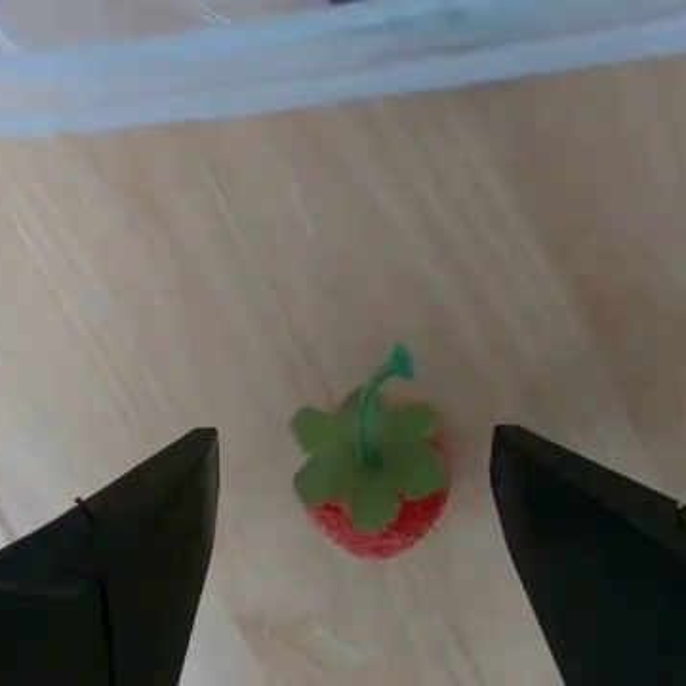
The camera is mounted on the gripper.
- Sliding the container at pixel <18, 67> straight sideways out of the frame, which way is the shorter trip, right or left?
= left
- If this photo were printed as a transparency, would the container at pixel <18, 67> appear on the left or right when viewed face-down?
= right
